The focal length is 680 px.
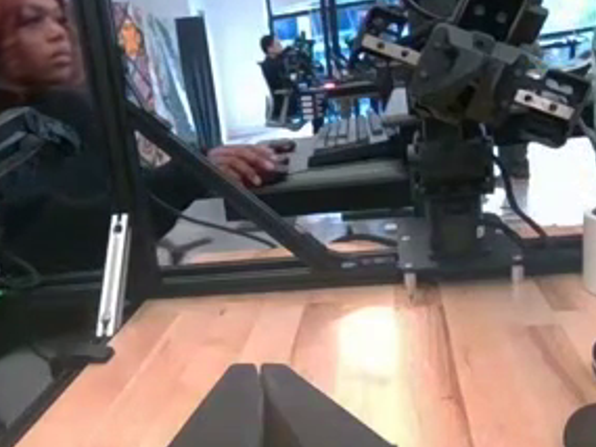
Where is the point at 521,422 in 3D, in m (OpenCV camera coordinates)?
(0.147, 0.134, 0.468)

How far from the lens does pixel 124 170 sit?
758 mm

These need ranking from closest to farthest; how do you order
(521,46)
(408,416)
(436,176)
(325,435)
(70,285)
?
(325,435) → (408,416) → (521,46) → (436,176) → (70,285)

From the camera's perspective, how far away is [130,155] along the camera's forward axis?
75.9 centimetres

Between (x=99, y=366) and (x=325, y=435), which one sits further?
(x=99, y=366)

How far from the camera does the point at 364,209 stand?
1.066 metres

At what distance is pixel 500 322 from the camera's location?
631 millimetres

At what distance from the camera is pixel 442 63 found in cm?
55.0

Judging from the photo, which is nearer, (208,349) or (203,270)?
(208,349)

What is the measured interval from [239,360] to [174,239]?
31.1 centimetres

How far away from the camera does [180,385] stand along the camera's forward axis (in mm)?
566

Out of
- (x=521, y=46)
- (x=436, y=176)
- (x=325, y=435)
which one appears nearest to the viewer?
(x=325, y=435)

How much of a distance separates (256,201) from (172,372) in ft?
0.784

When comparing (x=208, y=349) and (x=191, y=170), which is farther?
(x=191, y=170)

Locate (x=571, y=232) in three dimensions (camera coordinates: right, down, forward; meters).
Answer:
(0.288, 0.012, 0.772)

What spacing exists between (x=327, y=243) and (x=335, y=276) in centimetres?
14.6

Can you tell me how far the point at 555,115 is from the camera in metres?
0.582

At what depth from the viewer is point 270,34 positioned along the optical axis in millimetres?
4943

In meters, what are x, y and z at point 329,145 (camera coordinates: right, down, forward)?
(0.048, -0.131, 1.184)

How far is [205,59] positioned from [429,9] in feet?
14.915

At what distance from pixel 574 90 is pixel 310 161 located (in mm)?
600

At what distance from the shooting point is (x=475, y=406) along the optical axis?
495 mm

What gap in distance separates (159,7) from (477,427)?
4.866m
